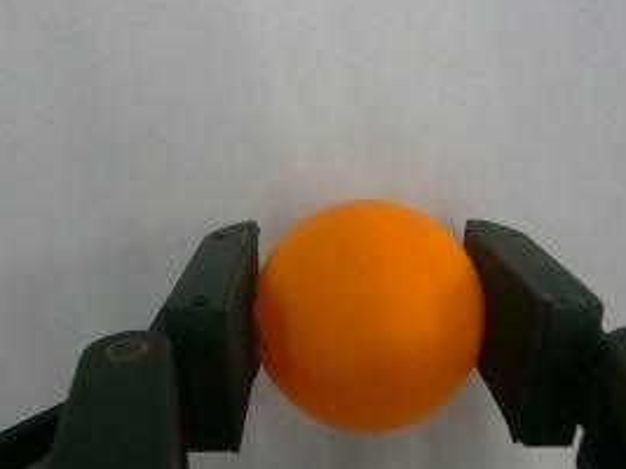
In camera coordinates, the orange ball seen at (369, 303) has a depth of 9 cm.
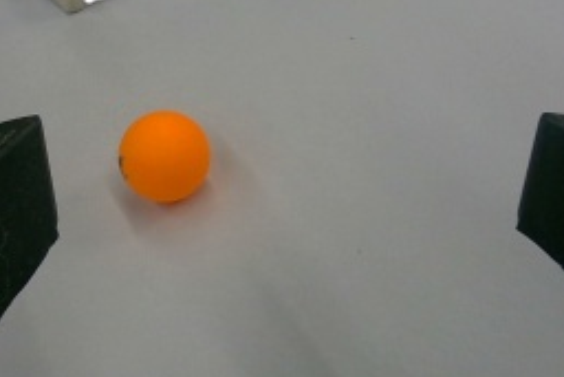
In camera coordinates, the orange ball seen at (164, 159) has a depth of 20 cm.
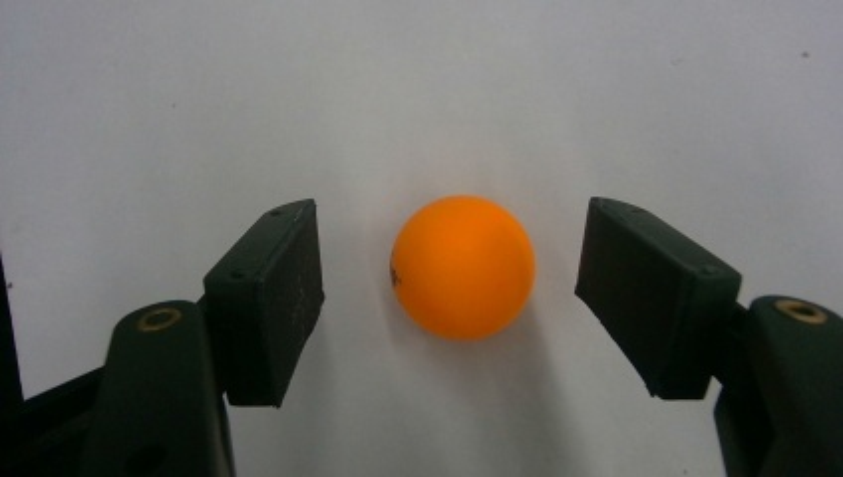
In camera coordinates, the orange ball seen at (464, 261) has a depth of 11 cm.
